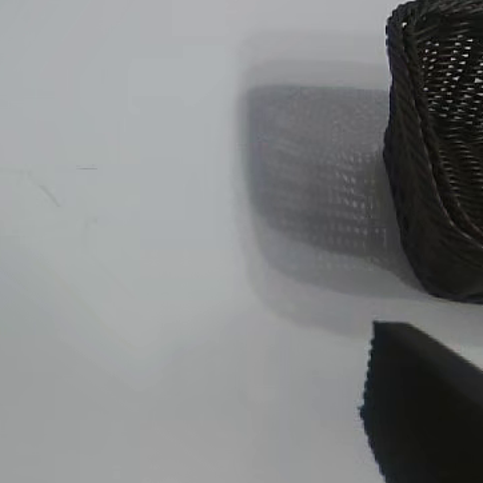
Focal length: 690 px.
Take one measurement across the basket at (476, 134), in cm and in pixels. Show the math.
Real span ~ 18.8 cm
Edge pixels: (474, 0), (474, 302)
Span in the image = 302 - 0 = 302 px
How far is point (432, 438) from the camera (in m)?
0.10
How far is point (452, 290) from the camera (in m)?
0.40
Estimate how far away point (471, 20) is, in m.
0.44
